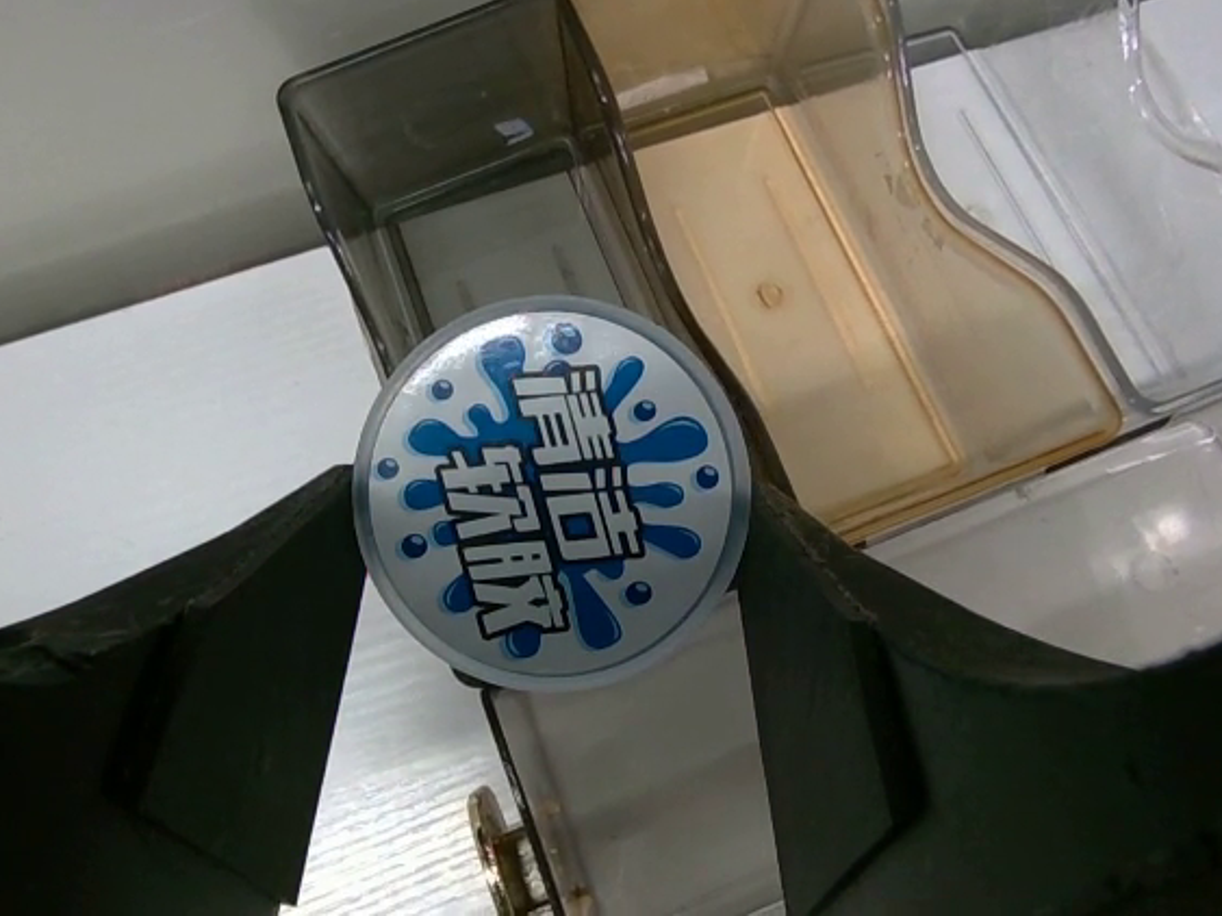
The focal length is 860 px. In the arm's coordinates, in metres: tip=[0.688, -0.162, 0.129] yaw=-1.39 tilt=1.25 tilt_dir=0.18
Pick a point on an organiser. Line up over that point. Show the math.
Organiser: pixel (917, 374)
Where the gripper would land: (551, 498)
Offset right in the image ≈ 0.106 m
Offset up in the image ≈ 0.065 m
Image right, in the arm's axes = (cos(yaw), sin(yaw)) = (cos(-1.39), sin(-1.39)) = (0.180, -0.984)
Image up, in the arm's axes = (-sin(yaw), cos(yaw)) = (0.984, 0.180)
Move = offset right × image right + offset up × image up = 0.106 × (0.180, -0.984) + 0.065 × (0.984, 0.180) = (0.083, -0.093) m
New position = tip + move = (0.688, -0.162) + (0.083, -0.093) = (0.771, -0.255) m
Length of the move = √(0.083² + (-0.093)²) = 0.125 m
Already lined up (within 0.02 m)? 0.125 ≥ 0.02, so no
